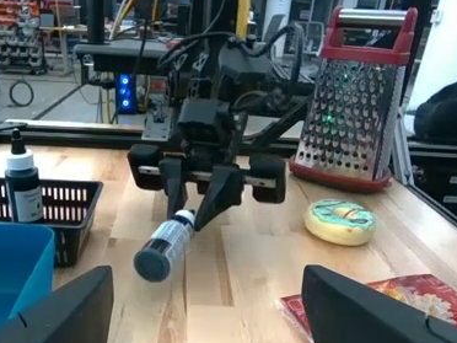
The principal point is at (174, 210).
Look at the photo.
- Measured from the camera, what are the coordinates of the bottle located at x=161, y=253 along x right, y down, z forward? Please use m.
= (-0.011, 0.038, 0.351)
